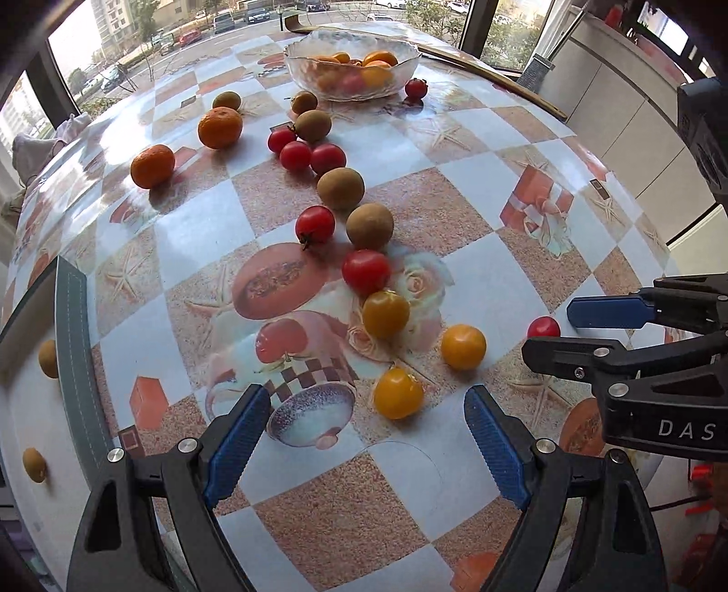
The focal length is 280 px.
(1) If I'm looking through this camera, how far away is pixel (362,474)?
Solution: Roughly 0.114m from the viewpoint.
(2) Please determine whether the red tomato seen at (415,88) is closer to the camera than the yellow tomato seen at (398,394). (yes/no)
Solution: no
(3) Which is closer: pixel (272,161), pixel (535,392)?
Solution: Pixel (535,392), by the look of it.
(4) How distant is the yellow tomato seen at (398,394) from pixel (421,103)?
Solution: Straight line: 0.254m.
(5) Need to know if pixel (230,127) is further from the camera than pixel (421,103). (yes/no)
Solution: no
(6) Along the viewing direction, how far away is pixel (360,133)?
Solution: That's 0.186m.
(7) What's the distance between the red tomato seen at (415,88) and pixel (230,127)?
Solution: They're about 0.167m apart.
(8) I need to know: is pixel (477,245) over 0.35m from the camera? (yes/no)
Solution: no
